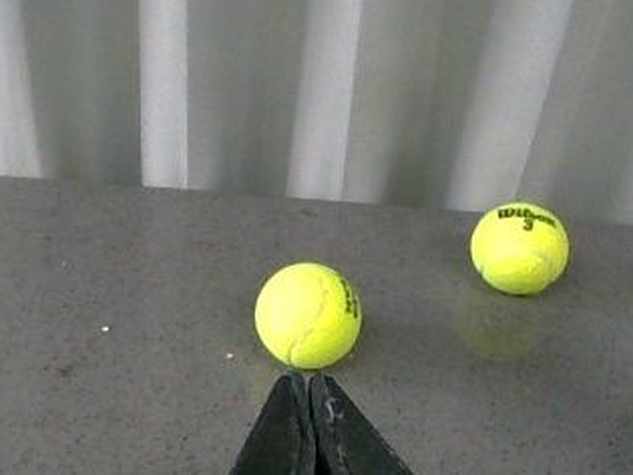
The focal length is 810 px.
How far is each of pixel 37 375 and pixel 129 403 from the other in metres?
0.063

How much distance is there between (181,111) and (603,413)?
0.387 m

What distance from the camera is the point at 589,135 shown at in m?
0.716

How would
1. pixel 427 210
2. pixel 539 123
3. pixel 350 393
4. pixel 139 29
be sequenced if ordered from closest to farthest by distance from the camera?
pixel 350 393 < pixel 139 29 < pixel 539 123 < pixel 427 210

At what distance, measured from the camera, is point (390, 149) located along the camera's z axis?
708mm

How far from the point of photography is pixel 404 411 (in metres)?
0.497

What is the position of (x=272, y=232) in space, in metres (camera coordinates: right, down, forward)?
(-0.037, -0.004, 0.666)

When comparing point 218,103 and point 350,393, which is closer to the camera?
point 350,393

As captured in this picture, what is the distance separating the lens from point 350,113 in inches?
26.41

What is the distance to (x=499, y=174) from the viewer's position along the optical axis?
709 millimetres

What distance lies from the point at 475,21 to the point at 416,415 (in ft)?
1.070

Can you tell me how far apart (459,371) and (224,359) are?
0.154 m

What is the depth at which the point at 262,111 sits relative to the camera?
0.689 m

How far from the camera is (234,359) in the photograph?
51.8 cm

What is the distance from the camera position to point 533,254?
59.2 centimetres

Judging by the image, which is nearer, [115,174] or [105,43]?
[105,43]

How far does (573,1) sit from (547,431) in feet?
1.068

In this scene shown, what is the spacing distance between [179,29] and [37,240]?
20.0cm

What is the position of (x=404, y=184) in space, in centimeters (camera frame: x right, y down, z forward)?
(7.8, -4.8, 73.6)

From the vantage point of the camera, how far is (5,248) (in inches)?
23.45

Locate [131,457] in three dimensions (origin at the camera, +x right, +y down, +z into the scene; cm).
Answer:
(-10.2, 12.2, 43.5)

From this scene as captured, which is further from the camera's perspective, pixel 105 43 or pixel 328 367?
pixel 105 43

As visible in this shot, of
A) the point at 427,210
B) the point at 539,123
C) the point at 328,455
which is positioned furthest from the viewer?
the point at 427,210
